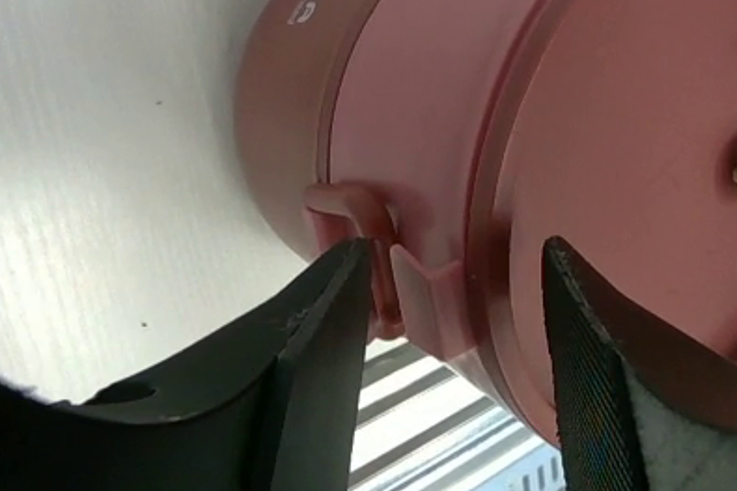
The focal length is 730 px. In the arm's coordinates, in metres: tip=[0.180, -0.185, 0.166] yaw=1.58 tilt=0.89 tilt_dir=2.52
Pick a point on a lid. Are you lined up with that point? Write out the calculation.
Lid: pixel (674, 131)
Going straight down, the gripper lands at: (450, 255)
Gap right in the image: about 0.067 m
Gap up in the image: about 0.019 m
Image right, in the arm's axes = (cos(yaw), sin(yaw)) = (cos(1.58), sin(1.58)) = (-0.009, 1.000)
Image up, in the arm's axes = (-sin(yaw), cos(yaw)) = (-1.000, -0.009)
Move = gap right * image right + gap up * image up = 0.067 * (-0.009, 1.000) + 0.019 * (-1.000, -0.009) = (-0.020, 0.067) m
Goal = tip + move = (0.180, -0.185) + (-0.020, 0.067) = (0.160, -0.118) m
Length of the move = sqrt((-0.020)^2 + 0.067^2) = 0.070 m
Lined up (within 0.02 m)? 0.070 >= 0.02, so no
